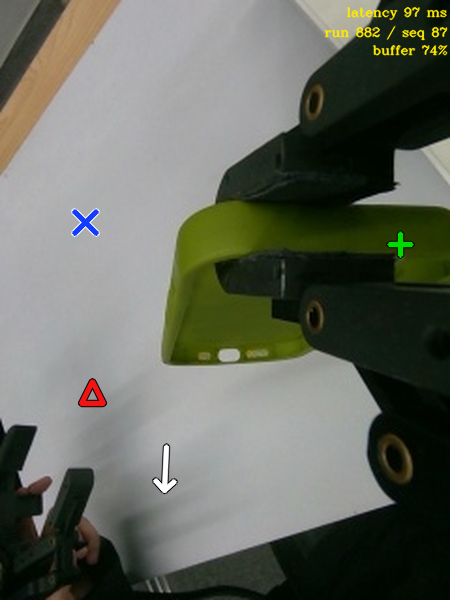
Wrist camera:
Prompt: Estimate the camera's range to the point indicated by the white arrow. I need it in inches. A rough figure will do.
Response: 16 in.

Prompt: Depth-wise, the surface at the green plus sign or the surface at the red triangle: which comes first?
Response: The surface at the green plus sign.

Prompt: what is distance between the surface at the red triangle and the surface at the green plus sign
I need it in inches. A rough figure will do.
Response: 17 in.

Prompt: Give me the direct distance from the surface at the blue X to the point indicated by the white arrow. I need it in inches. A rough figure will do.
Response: 11 in.

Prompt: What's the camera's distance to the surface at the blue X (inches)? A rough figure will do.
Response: 17 in.

